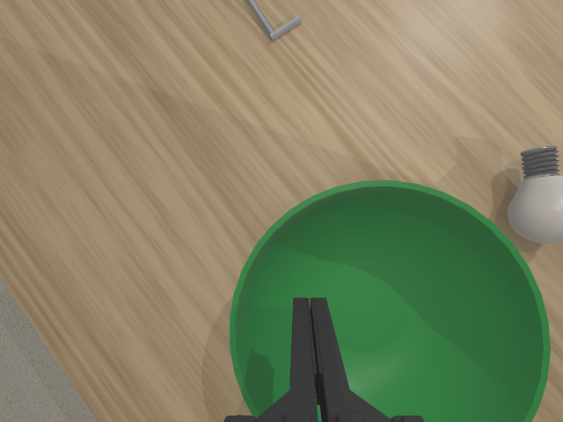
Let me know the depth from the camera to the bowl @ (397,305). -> About 185 millimeters from the camera.
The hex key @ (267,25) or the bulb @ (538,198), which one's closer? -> The bulb is nearer the lens.
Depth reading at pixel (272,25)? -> 207 millimeters from the camera.
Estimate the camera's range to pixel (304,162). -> I'd say 199 millimeters.
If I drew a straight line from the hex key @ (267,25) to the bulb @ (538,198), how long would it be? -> 199 millimeters or so.
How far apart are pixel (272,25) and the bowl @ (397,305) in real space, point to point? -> Best guess: 209 millimeters.
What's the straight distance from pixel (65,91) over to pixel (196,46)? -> Just about 105 millimeters.
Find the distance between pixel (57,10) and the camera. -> It's roughly 222 millimeters from the lens.
